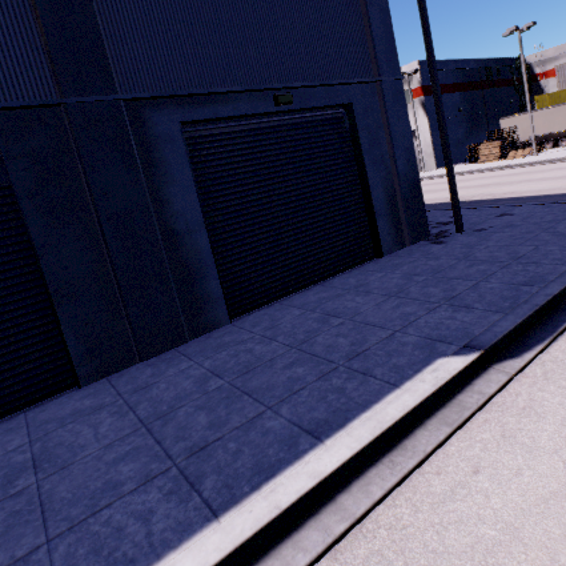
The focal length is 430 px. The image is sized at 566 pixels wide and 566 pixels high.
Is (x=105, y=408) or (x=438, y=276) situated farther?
(x=438, y=276)

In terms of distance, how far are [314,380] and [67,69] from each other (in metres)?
6.68

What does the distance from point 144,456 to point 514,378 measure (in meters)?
4.67

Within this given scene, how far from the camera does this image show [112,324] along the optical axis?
850 cm

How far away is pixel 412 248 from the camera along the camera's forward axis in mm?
12095

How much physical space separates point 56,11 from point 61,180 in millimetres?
2880

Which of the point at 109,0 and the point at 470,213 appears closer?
the point at 109,0

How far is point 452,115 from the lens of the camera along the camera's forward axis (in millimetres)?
42472

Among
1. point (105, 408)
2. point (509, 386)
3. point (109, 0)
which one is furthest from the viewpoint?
point (109, 0)

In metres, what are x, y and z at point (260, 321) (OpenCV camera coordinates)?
(-0.43, 0.77, 9.21)

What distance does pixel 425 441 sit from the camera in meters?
4.68

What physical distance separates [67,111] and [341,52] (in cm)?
697

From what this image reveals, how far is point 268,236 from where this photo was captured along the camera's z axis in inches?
412

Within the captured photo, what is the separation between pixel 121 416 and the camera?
22.1ft

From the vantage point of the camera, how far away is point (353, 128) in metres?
11.4

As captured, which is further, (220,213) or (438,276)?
(220,213)

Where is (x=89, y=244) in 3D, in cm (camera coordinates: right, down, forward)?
(-347, -75, 813)

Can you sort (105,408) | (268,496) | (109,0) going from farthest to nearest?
(109,0)
(105,408)
(268,496)

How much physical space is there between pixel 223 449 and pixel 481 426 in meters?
2.92

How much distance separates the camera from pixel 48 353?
8319 mm

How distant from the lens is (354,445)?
181 inches

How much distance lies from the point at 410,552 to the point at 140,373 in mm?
5742

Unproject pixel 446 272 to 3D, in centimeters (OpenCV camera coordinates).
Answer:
(369, -25, 924)
